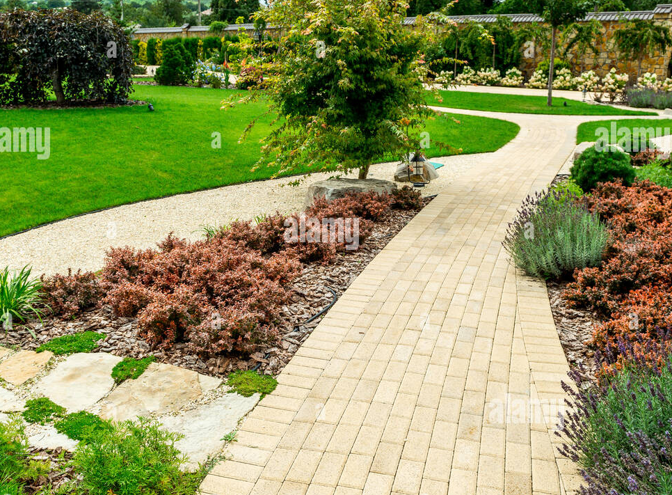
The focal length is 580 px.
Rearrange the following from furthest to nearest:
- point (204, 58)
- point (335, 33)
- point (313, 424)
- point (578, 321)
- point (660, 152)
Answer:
point (204, 58) > point (660, 152) > point (335, 33) > point (578, 321) > point (313, 424)

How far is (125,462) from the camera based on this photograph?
9.66 feet

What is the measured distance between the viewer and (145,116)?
50.1 ft

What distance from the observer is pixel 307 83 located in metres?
8.93

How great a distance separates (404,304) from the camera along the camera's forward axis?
5.67 metres

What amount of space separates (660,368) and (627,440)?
846mm

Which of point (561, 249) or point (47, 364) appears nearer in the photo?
point (47, 364)

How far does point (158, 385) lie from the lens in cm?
422

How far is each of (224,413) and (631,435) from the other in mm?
2443

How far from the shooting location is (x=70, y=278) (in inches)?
223

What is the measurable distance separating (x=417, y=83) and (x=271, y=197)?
3.10 metres

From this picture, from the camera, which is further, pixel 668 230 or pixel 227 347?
pixel 668 230

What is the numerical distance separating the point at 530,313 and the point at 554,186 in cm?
492

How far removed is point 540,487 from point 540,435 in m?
0.51

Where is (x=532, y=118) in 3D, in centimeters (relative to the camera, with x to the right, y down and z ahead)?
(641, -420, 1934)

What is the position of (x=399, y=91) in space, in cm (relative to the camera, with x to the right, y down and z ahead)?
(97, -239, 904)

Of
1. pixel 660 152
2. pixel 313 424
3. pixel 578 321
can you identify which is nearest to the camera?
pixel 313 424

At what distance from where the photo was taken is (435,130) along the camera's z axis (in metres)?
16.0

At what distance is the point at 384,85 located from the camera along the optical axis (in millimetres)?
8850

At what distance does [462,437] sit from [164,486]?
70.8 inches

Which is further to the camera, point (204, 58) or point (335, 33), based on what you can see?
point (204, 58)

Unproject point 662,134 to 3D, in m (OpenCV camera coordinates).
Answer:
(8.61, -2.98, 15.69)

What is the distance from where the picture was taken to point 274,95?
364 inches
